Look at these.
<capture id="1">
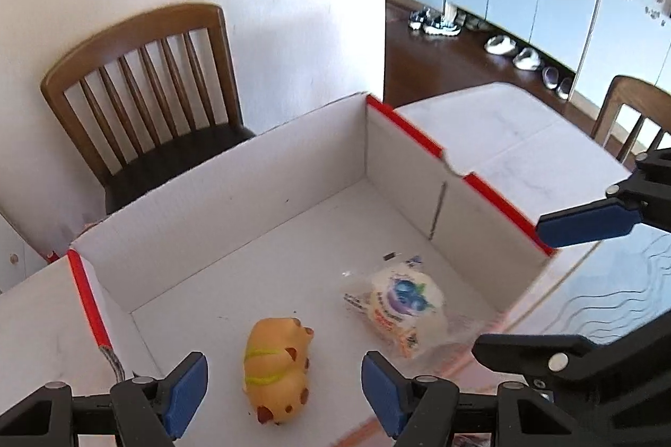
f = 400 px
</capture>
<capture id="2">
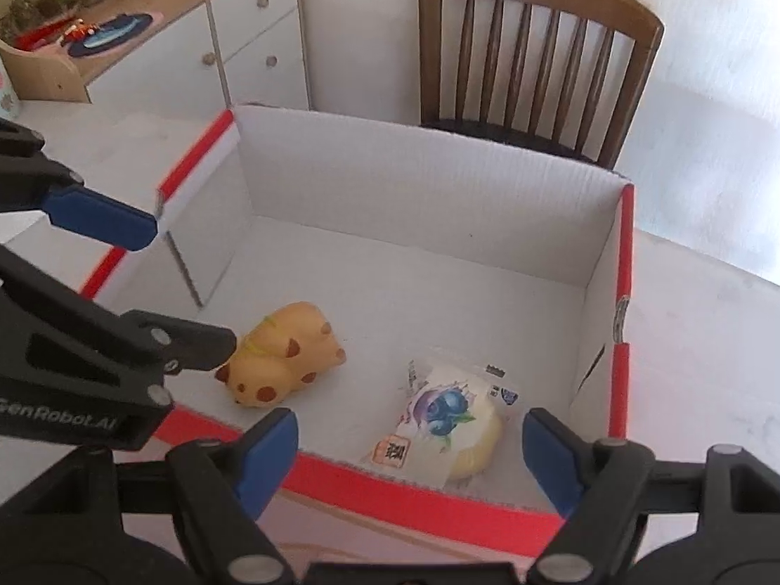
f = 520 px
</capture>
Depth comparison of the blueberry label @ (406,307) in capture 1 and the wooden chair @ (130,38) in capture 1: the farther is the wooden chair.
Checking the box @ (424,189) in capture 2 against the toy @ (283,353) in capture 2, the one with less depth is the toy.
